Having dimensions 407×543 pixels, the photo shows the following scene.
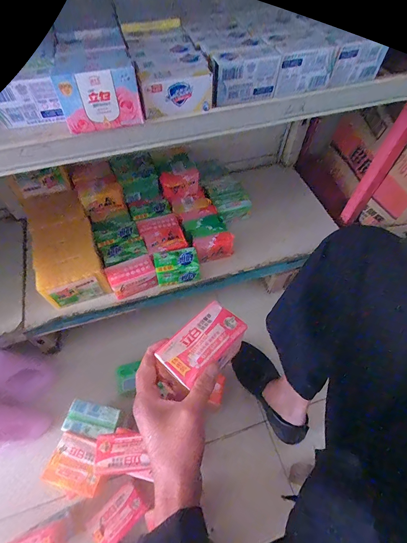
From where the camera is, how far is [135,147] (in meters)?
0.430

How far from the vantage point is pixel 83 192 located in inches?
29.37

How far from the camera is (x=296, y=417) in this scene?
663 millimetres

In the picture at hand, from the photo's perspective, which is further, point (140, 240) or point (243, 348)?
point (243, 348)

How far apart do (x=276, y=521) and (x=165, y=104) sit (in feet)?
2.650

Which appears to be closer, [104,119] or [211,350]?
[211,350]

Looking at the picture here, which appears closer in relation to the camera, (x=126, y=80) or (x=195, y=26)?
(x=126, y=80)

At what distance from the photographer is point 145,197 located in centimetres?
77.6

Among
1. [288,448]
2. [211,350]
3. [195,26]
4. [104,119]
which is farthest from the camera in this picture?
[288,448]

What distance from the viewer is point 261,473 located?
0.674 meters

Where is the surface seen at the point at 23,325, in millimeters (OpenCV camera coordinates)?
(-421, 126, 680)

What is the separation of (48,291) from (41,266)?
62 mm

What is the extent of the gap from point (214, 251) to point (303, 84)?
408mm

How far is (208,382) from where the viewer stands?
31.5cm

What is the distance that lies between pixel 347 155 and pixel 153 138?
26.69 inches

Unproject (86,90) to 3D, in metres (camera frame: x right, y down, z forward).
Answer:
(-0.138, -0.214, 0.344)

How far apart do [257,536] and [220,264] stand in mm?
586

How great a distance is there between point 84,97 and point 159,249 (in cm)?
40.4

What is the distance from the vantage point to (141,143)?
0.425 m

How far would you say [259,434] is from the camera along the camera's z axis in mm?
726

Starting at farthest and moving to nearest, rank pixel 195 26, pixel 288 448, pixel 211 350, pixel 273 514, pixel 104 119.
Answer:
pixel 288 448 → pixel 273 514 → pixel 195 26 → pixel 104 119 → pixel 211 350

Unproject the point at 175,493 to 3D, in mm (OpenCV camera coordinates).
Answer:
(-25, 197, 259)

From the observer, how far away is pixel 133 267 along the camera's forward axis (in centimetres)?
68.8
